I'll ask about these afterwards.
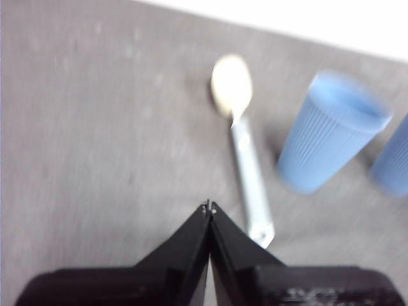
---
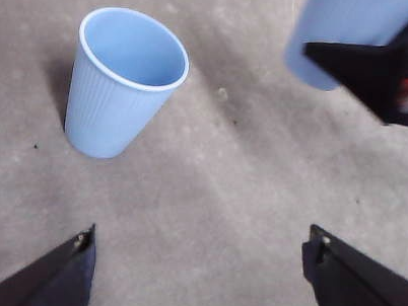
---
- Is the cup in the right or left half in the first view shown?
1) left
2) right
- 2) right
